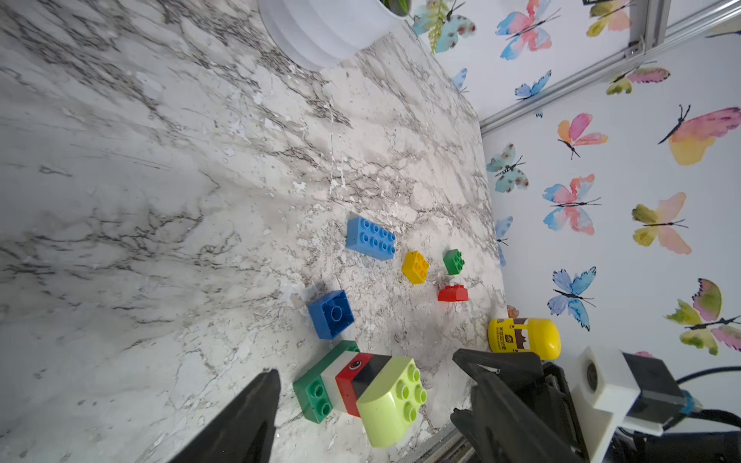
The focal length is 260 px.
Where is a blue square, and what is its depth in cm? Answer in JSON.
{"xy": [330, 311], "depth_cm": 23.8}
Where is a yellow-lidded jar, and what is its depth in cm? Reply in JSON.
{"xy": [515, 335], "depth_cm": 52.0}
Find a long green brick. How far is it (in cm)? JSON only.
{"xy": [310, 388], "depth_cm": 21.4}
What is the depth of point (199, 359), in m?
0.177
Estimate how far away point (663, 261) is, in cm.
56.5
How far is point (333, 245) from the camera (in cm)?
28.6
